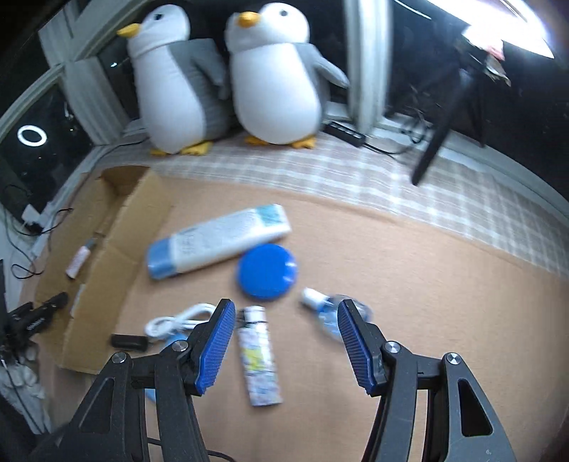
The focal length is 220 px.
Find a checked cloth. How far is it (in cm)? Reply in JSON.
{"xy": [356, 171], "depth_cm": 24.8}
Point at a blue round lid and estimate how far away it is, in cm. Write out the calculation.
Location: (267, 270)
Edge pixels: (238, 285), (295, 260)
Size in pixels = sqrt((295 - 238)**2 + (285 - 260)**2) = 62 px
Real size ~ 5.3 cm
Distance = focal length * real size / size in pixels = 220 * 5.3 / 62 = 18.8 cm
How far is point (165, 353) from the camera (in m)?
0.068
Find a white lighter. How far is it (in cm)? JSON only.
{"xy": [258, 352], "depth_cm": 15.4}
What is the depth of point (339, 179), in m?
0.245
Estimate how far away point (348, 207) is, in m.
0.220
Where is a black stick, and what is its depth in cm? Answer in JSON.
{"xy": [128, 341], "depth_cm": 16.4}
